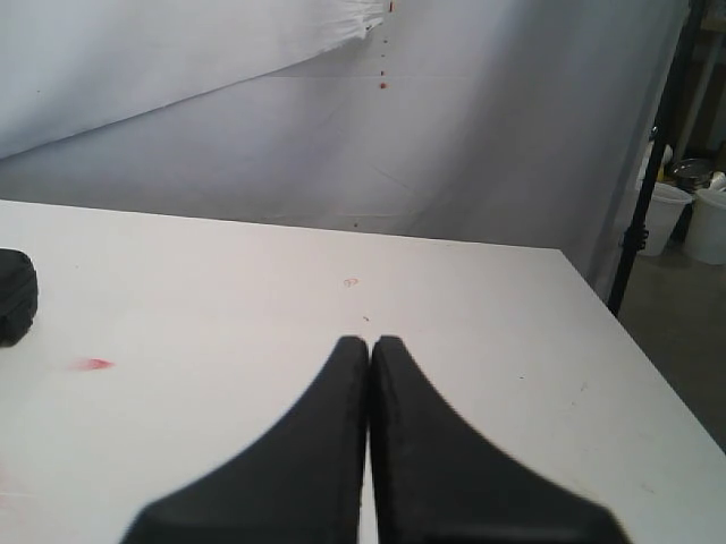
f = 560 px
What advance is still needed to bring the fingertips level with the black carrying case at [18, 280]?
30.0 centimetres
Work out how far left or right the black carrying case is from the claw.
26.2 centimetres left
